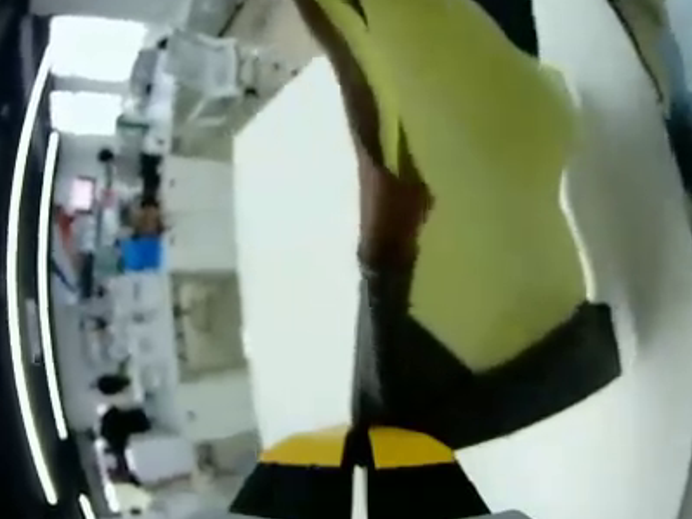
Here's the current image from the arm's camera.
| the spot at pixel (543,4) distance from lens | 0.41 m |
| the spot at pixel (82,389) depth | 4.36 m |
| larger camera distance the spot at pixel (304,146) or the spot at pixel (205,238) | the spot at pixel (205,238) |
| the spot at pixel (163,183) depth from viewpoint | 2.25 m |
